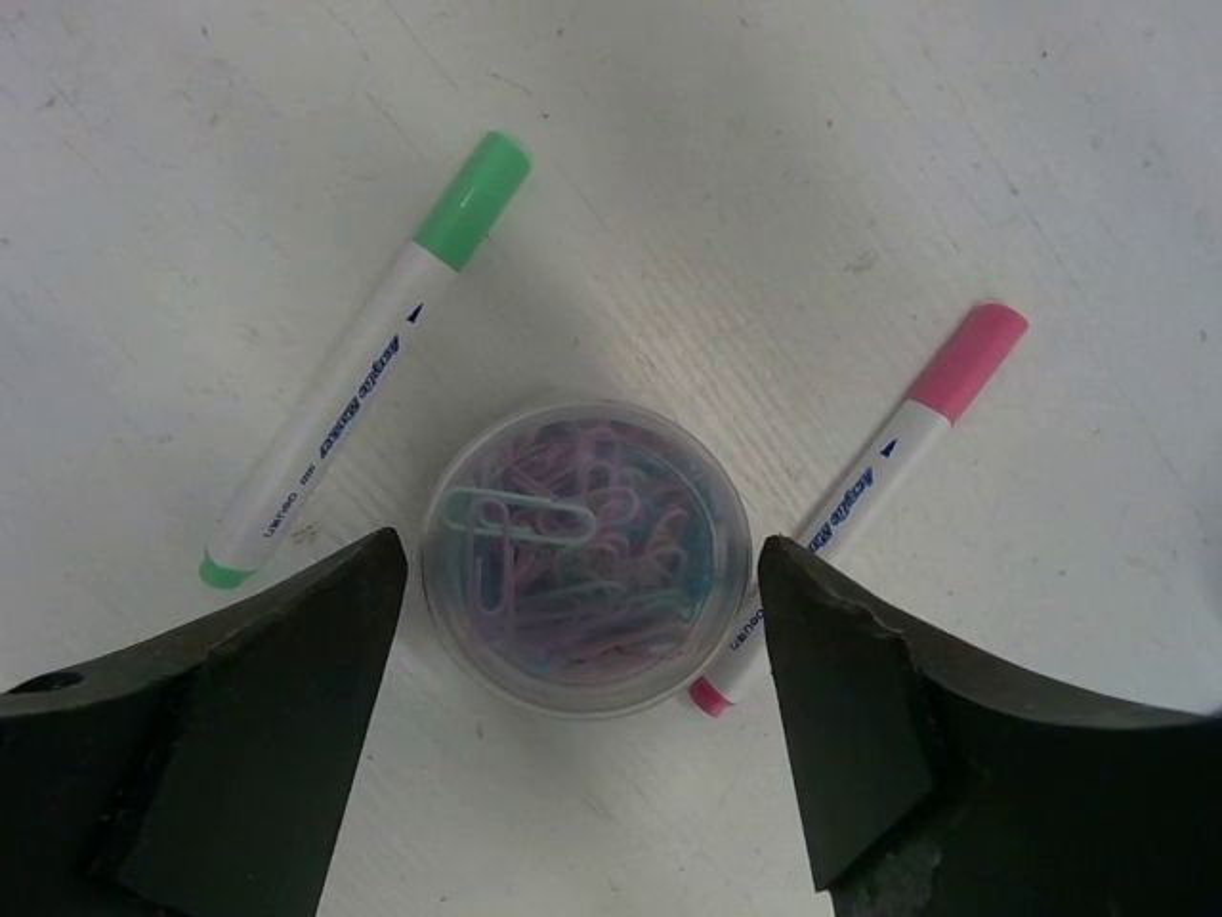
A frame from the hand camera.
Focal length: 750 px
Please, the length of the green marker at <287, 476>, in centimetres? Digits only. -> 12.3
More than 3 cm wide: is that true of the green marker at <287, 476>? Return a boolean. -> False
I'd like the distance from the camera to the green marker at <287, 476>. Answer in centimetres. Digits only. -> 17.3
